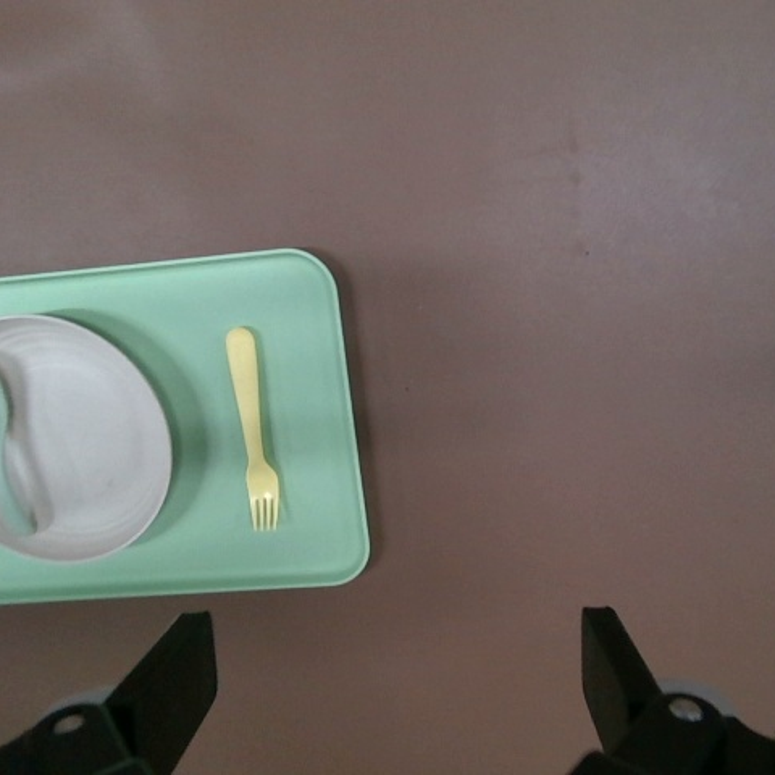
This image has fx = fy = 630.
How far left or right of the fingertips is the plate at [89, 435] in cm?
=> About 26.2 centimeters left.
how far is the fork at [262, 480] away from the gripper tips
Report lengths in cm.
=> About 35.0 centimeters from the fork.
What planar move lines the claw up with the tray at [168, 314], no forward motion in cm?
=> I'd say 18.9 centimeters left and 8.1 centimeters up.
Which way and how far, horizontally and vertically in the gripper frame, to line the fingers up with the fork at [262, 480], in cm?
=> Go 12.5 centimeters left and 4.9 centimeters down.
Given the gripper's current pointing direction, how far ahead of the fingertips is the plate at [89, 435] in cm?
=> Around 32.8 centimeters forward.
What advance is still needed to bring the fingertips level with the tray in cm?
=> About 31.4 centimeters.
